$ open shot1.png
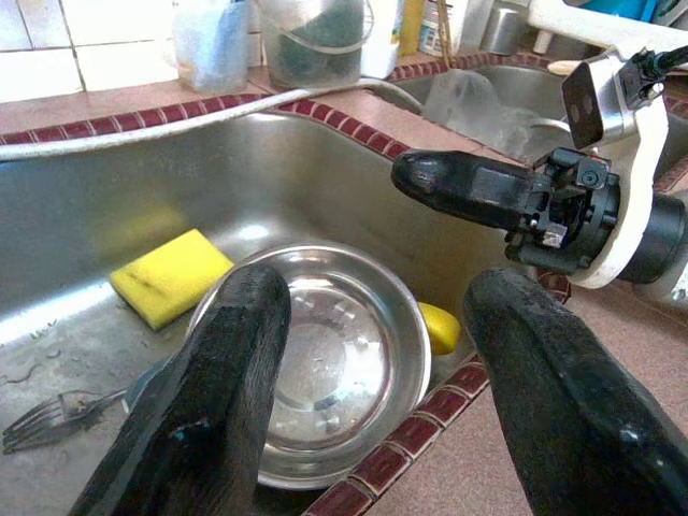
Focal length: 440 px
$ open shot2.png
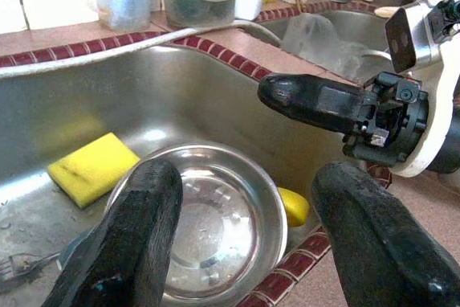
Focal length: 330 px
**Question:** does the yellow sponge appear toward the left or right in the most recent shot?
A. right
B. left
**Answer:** B

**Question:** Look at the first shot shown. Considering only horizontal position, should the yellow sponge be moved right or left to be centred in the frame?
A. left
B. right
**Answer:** B

